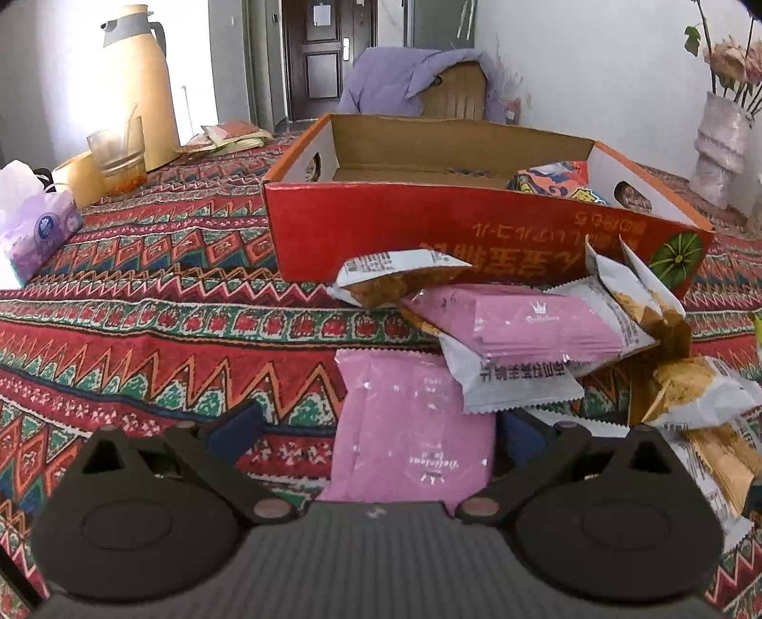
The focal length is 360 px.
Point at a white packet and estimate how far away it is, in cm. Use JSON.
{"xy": [493, 387], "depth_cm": 12.0}
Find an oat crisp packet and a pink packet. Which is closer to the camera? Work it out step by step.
Oat crisp packet: at (376, 280), depth ~ 15.0 cm
Pink packet: at (416, 448), depth ~ 11.7 cm
Comparison: 11.7 < 15.0
Answer: pink packet
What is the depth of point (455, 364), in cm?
12.8
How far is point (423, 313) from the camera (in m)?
0.148
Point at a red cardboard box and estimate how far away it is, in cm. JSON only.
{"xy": [358, 185], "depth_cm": 17.5}
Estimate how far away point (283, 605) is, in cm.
3.5
